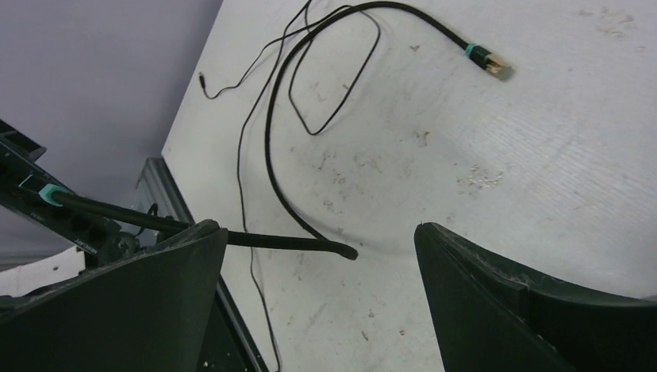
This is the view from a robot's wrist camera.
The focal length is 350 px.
**Okay, the switch located at 21,182 versus the free plug located at 488,63: which one's closer to the camera?**
The switch.

**What distance separates point 548,299 from the camera? No need to be exact.**
About 7 centimetres.

**Is point 405,345 less than 24 centimetres away from where the picture was taken? Answer yes or no.**
No.

**I need to know which is nearer the camera, point 133,28 or point 521,95.**
Point 521,95.

**For this photo, is point 359,117 or point 238,163 closer to the camera?**
Point 359,117.

